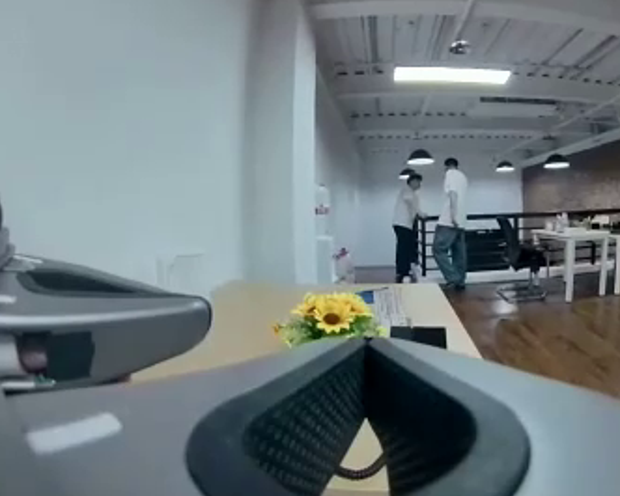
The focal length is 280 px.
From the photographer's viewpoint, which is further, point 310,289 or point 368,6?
point 368,6

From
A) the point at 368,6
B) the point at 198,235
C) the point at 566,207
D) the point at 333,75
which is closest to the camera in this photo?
the point at 198,235

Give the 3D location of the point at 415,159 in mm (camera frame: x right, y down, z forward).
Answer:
(1733, -1462, 4266)

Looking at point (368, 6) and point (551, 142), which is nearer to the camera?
point (368, 6)

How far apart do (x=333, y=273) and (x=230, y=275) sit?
4.511ft

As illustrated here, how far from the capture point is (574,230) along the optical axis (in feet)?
7.432

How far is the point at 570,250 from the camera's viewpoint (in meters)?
2.140

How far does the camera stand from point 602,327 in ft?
5.192

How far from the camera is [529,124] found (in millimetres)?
3439

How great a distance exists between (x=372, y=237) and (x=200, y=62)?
4.066m

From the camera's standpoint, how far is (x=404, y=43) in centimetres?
244.0

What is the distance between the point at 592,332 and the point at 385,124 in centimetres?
394.7

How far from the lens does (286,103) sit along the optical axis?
1.534 metres

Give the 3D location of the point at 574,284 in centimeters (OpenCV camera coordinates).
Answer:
(325.1, 61.4, 261.7)

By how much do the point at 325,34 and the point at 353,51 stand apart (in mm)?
452

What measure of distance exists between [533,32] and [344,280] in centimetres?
360.7

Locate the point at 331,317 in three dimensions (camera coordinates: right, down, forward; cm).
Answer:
(4.1, 14.4, 57.9)

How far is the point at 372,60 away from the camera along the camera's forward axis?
2.883m

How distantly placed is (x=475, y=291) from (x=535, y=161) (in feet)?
9.805

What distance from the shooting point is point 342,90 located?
338.6 cm

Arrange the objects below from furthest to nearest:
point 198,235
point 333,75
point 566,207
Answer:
point 566,207
point 333,75
point 198,235

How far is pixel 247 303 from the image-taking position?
3.633 ft
